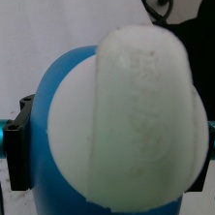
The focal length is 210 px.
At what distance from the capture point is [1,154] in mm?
82

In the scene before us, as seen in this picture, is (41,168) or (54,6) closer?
(41,168)

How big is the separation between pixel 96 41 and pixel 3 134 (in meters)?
0.240

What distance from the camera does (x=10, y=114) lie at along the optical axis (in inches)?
9.87

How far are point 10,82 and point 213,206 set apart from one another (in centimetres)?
29.6

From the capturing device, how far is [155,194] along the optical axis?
6.3cm

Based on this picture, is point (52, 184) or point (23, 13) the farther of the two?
point (23, 13)

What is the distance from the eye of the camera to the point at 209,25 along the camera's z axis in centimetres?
44.4

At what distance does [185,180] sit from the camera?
0.064 m

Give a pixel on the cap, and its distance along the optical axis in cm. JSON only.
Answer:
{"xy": [133, 129], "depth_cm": 6.0}

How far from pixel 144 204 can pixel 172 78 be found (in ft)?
0.122

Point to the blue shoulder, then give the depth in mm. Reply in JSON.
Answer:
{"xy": [43, 134], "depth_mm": 76}

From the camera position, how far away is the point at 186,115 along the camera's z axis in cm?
6.3

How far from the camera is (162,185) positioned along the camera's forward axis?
2.47 inches

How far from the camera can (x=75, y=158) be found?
64 millimetres

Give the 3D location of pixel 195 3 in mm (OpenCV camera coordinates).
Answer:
(475, -565, 1192)

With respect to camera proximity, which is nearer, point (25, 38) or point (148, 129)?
point (148, 129)

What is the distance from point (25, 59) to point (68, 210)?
9.57 inches

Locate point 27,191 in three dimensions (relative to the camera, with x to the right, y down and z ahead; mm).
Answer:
(-93, 97, 235)
